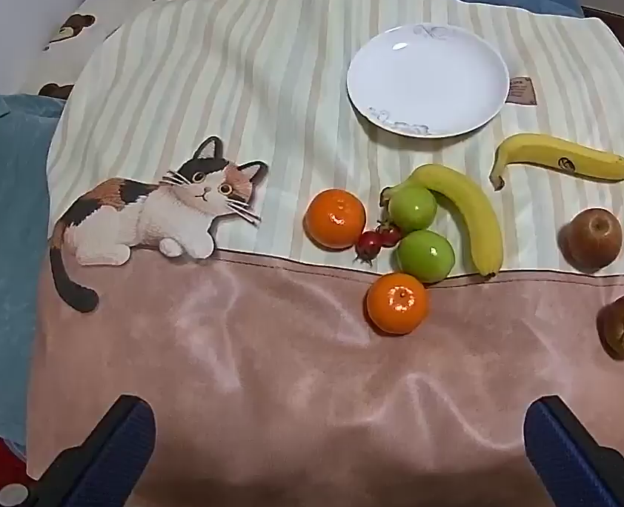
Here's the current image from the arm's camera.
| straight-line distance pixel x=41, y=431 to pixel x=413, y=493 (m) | 0.427 |
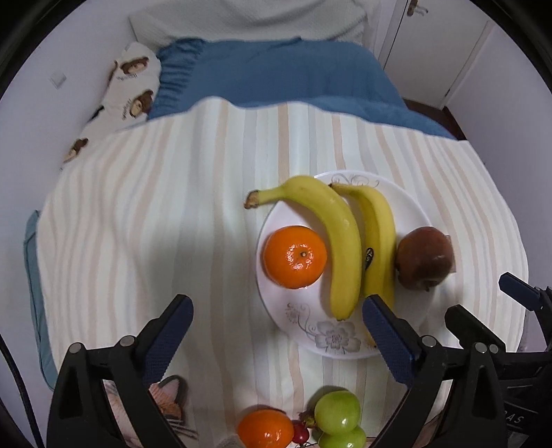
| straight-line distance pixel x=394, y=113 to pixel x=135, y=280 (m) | 0.440 |
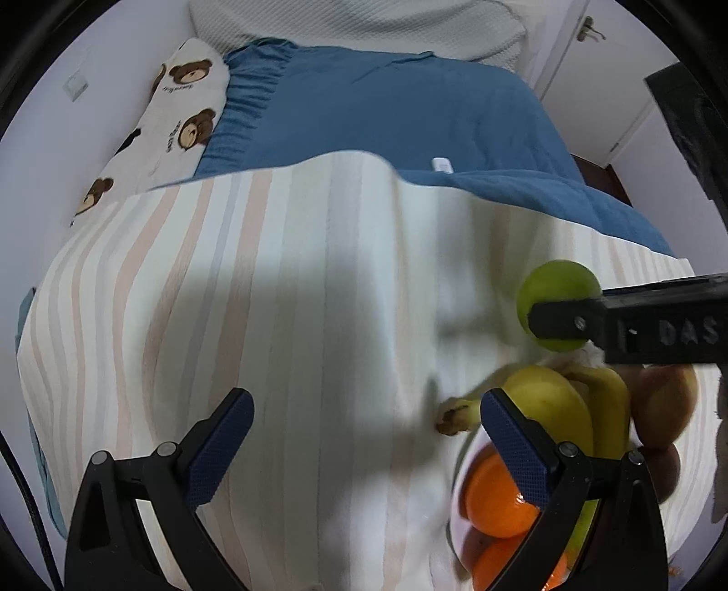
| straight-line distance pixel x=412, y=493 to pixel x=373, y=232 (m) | 0.137 |
